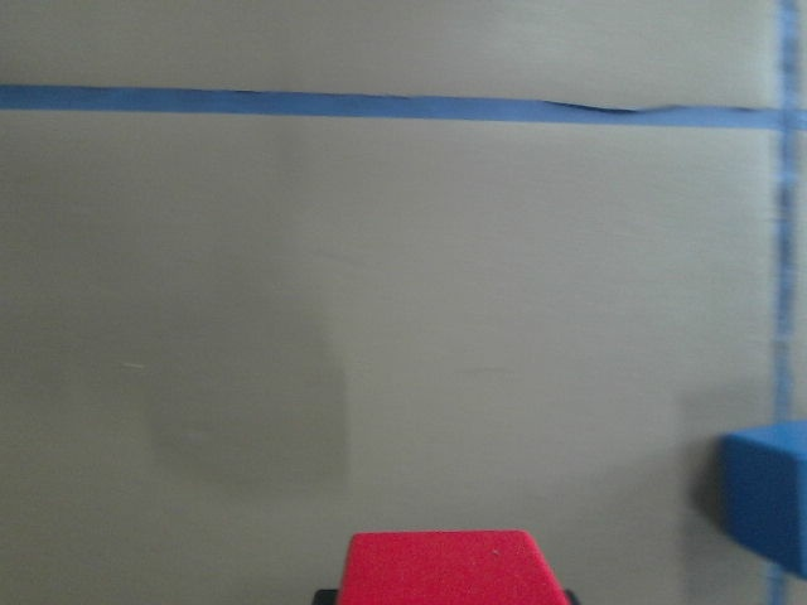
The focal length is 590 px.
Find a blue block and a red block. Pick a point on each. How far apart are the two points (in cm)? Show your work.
Blue block: pixel (763, 456), depth ≈ 24.4 cm
Red block: pixel (410, 567), depth ≈ 15.0 cm
Offset across the image ≈ 14.9 cm
Depth offset = 24.4 - 15.0 = 9.4 cm
Distance = √(offset across the image² + depth offset²) = √(14.9² + 9.4²) = 17.6 cm
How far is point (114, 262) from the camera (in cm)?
23.9
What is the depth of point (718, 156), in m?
0.273
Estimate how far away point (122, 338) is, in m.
0.239
